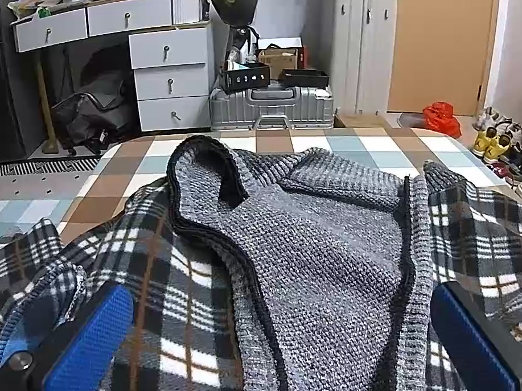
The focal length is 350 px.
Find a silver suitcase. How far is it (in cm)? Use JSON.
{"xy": [275, 106], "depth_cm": 123.4}
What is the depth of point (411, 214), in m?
0.383
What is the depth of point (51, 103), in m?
1.533
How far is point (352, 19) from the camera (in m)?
1.302
